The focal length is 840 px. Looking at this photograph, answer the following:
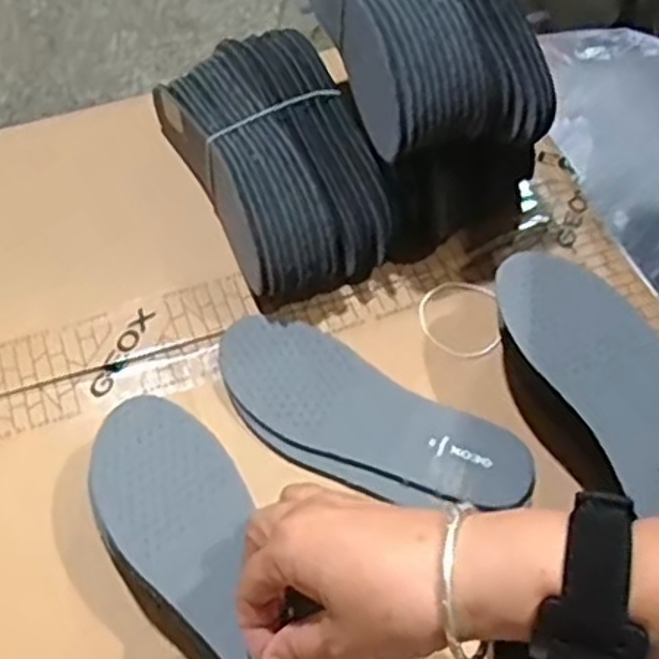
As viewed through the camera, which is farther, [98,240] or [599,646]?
[98,240]

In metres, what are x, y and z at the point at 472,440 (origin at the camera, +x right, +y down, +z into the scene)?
(0.080, 0.063, 0.487)

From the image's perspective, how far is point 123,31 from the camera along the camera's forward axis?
1.26 metres

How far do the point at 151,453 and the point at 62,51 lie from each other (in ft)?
3.22

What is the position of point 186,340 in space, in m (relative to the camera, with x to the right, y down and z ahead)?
(-0.090, 0.007, 0.529)

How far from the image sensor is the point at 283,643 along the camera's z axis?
36.4 cm

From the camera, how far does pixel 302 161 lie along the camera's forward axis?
0.53 metres

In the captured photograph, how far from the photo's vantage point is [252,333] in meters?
0.53

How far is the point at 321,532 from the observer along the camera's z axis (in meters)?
0.34

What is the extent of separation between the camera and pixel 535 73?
0.50 metres

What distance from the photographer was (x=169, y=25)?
127.3 cm

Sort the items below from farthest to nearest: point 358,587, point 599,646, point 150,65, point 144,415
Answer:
point 150,65 > point 144,415 > point 358,587 > point 599,646

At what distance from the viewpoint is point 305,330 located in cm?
52.6

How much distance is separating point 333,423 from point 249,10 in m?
0.95

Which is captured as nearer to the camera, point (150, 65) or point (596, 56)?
point (596, 56)

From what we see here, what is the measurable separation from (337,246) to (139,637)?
0.813 ft

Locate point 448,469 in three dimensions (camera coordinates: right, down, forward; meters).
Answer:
(0.066, 0.077, 0.476)

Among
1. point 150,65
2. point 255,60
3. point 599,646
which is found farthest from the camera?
point 150,65

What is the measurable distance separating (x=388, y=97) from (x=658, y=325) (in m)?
0.22

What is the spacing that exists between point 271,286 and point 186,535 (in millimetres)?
157

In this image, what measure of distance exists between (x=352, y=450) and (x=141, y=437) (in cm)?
12.0

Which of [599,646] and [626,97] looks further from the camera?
[626,97]

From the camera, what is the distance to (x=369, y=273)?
553 millimetres
